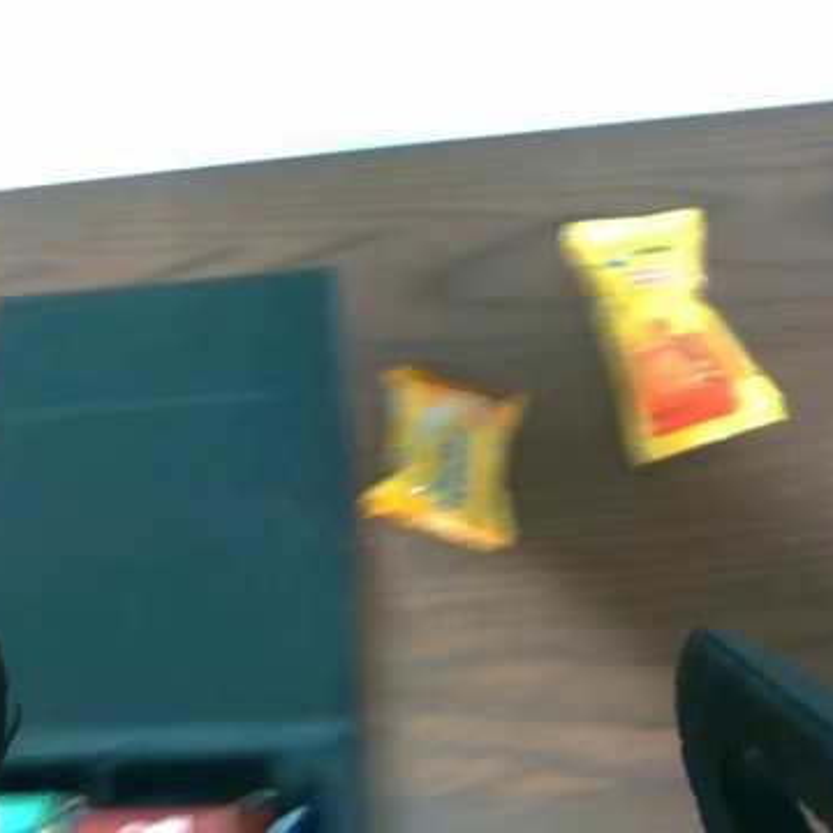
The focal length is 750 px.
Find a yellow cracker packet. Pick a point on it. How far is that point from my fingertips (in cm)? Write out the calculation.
Where the fingertips would meet: pixel (329, 688), depth: about 9.5 cm
Yellow cracker packet: pixel (443, 494), depth: about 33.8 cm
Forward = object depth - fingertip depth = 33.8 - 9.5 = 24.3 cm
Right of the fingertips: about 5.0 cm
Down from the fingertips: about 0.2 cm
Distance = sqrt(forward^2 + right^2 + down^2) = sqrt(24.3^2 + 5.0^2 + 0.2^2) = 24.8 cm
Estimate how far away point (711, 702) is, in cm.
8.5
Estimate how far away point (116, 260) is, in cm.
43.8
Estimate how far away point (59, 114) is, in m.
0.451
